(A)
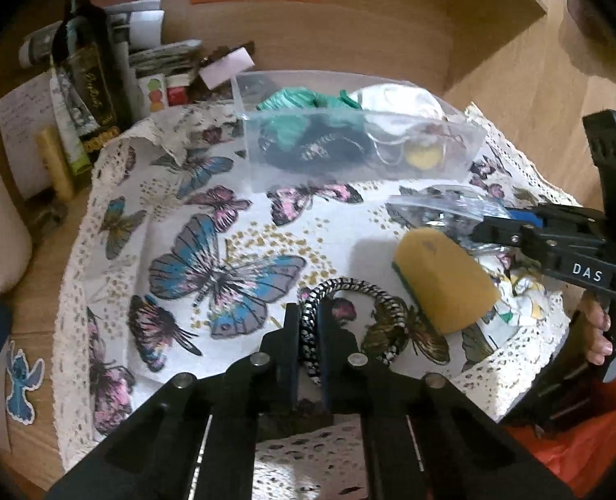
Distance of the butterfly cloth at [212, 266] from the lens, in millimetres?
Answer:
About 148 mm.
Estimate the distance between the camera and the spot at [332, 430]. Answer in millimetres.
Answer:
90 mm or so.
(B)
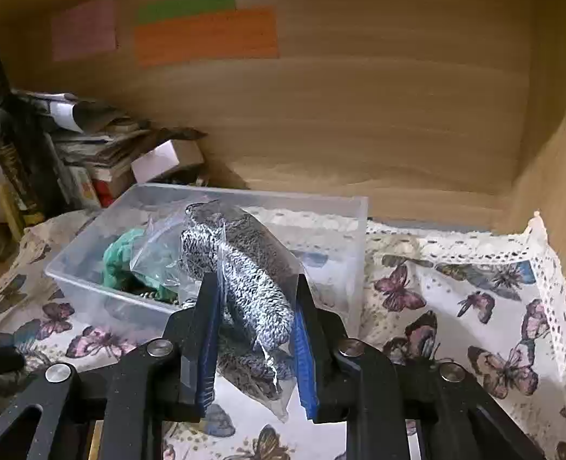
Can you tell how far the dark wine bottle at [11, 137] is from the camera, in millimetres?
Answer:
Depth: 292 mm.
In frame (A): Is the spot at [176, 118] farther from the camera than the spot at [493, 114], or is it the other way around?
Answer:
My answer is the spot at [493, 114].
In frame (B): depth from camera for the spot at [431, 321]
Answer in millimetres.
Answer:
About 264 mm.
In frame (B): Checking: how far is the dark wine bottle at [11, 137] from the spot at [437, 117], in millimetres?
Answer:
518 mm or so.
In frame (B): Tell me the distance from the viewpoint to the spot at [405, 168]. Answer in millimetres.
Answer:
Depth: 402 mm.
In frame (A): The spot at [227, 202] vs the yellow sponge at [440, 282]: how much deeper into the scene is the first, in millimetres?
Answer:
Around 68 mm, I think.
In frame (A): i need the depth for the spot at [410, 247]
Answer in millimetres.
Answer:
Estimated at 141 mm.
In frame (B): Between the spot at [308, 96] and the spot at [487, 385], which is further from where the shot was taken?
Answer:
The spot at [308, 96], it's more distant.
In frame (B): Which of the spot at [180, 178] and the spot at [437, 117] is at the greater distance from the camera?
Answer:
I'd go with the spot at [180, 178].
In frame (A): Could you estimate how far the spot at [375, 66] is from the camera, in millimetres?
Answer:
371 mm.
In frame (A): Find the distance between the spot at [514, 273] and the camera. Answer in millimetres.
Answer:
150 mm, roughly.
